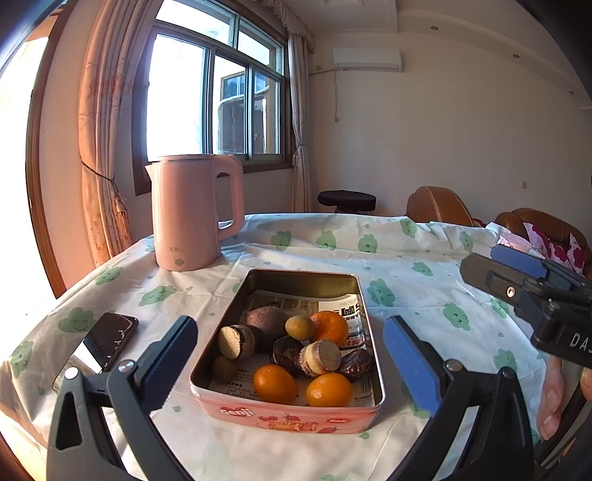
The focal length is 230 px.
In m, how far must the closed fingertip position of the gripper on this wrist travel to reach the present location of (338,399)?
0.09

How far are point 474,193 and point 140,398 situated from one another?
294.9cm

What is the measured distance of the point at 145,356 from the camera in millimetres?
68

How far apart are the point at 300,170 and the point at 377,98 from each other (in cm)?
128.4

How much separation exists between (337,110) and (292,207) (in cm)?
130.5

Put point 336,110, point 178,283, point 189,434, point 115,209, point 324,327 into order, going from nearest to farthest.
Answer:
point 189,434 < point 324,327 < point 178,283 < point 115,209 < point 336,110

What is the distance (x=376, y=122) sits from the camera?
82.88 inches

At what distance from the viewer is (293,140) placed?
2258 mm

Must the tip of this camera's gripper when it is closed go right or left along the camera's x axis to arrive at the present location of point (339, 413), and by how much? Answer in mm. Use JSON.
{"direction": "right", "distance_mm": 34}

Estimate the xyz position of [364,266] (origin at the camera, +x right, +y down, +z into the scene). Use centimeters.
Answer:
(14.2, 2.6, 41.3)

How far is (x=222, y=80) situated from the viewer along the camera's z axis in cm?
132.0

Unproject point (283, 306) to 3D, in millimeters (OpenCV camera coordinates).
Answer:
(-9, 73, 307)

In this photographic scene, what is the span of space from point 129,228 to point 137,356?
0.79m

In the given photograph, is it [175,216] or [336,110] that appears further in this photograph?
[336,110]

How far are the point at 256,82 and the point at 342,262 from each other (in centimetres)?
207.8

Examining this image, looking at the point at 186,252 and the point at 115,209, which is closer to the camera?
the point at 186,252

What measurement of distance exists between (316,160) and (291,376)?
269.1cm

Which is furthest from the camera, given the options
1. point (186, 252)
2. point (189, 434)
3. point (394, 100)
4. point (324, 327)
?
point (394, 100)

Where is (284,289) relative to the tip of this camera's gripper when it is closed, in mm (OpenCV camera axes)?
(-7, 18, 193)

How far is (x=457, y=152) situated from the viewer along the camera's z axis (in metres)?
1.83

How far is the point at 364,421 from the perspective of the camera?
0.415ft

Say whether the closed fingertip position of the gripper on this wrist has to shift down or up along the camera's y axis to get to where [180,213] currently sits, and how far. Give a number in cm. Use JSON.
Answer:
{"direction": "up", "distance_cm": 10.5}

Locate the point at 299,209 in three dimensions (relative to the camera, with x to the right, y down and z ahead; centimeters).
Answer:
(10.7, -48.2, 249.6)

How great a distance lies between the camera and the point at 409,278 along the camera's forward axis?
0.37 meters

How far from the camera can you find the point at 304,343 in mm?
223

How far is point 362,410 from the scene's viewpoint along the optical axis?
0.12m
